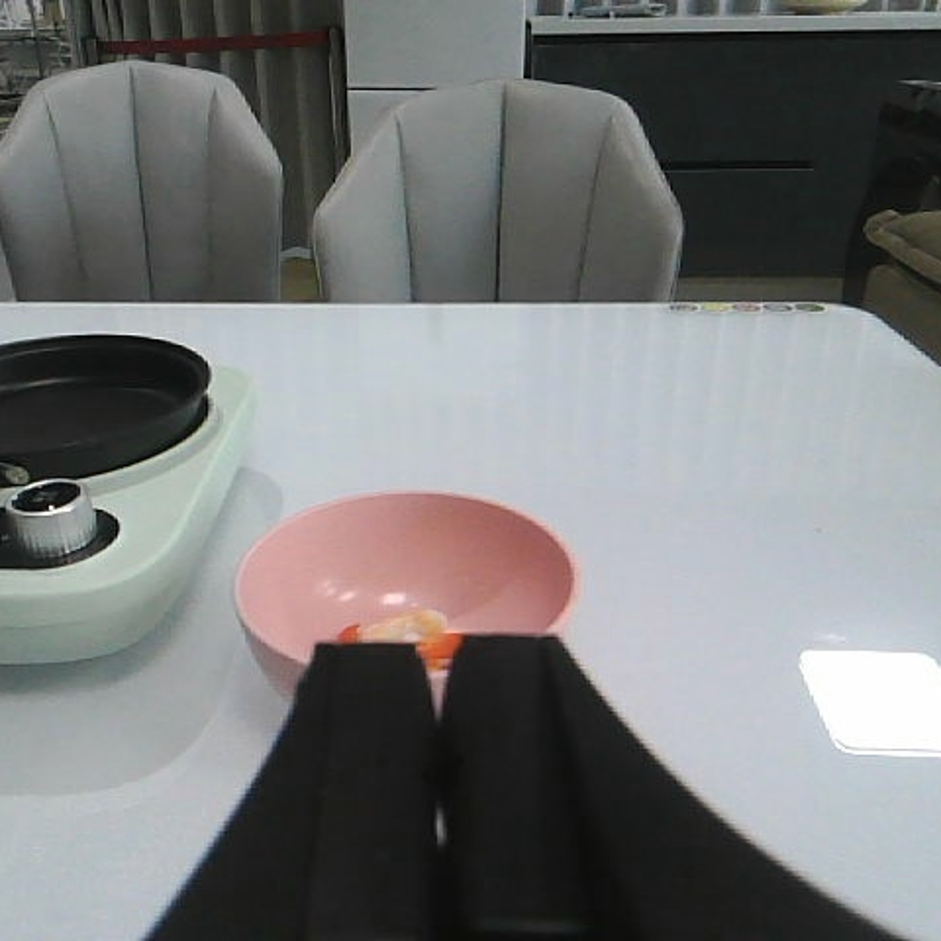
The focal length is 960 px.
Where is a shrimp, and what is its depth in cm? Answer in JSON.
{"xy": [408, 628], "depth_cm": 39.7}
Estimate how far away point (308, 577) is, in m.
0.403
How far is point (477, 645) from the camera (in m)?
0.110
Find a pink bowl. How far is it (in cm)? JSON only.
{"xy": [402, 569], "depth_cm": 42.3}
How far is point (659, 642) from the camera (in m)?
0.424
